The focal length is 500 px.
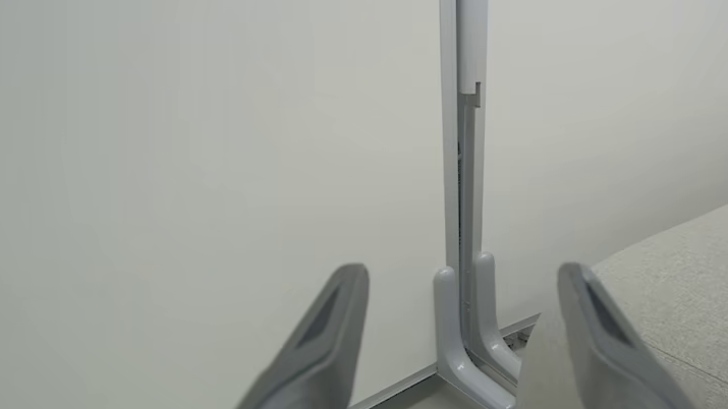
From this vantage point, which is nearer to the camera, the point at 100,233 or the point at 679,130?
the point at 100,233

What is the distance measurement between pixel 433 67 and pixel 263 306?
0.356 metres

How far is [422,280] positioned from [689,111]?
0.719 metres

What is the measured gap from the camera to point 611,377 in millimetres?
63

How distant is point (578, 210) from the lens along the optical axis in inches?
33.62

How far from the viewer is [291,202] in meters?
0.591

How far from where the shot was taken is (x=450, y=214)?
0.709 metres

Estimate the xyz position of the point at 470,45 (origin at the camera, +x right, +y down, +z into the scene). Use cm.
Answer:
(14.2, -21.1, 65.6)

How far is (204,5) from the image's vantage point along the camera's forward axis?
0.504 meters

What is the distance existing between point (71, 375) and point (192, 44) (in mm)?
337

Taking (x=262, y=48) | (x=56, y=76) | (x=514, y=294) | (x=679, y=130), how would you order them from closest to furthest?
(x=56, y=76) → (x=262, y=48) → (x=514, y=294) → (x=679, y=130)

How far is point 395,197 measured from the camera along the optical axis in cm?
65.6

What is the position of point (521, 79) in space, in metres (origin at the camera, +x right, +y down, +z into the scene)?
(0.229, -0.184, 0.707)

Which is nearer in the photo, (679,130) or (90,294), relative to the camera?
(90,294)

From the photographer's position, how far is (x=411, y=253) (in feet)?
2.274

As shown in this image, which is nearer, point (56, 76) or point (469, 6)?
point (56, 76)

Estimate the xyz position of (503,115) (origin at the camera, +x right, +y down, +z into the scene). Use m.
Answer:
(0.202, -0.132, 0.708)

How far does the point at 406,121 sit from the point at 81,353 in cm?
42.0

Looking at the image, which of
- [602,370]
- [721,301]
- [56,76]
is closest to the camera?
[602,370]

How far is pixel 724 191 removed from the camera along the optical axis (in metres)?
1.128

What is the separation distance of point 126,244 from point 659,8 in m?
0.883

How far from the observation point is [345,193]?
0.621 metres

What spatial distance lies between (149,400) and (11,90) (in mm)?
323
